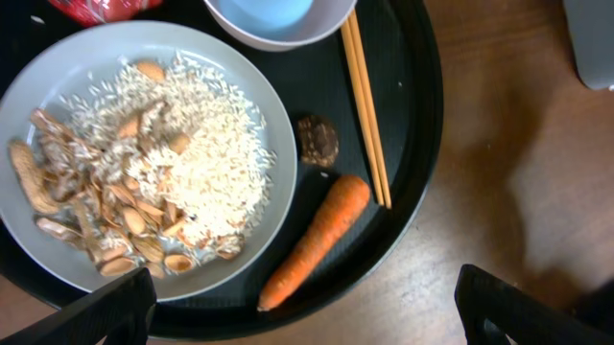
### How distant is the red wrapper from the gripper fingertips?
Roughly 220 mm.

### How distant is the bowl at (86, 57) from the gripper fingertips?
Roughly 211 mm.

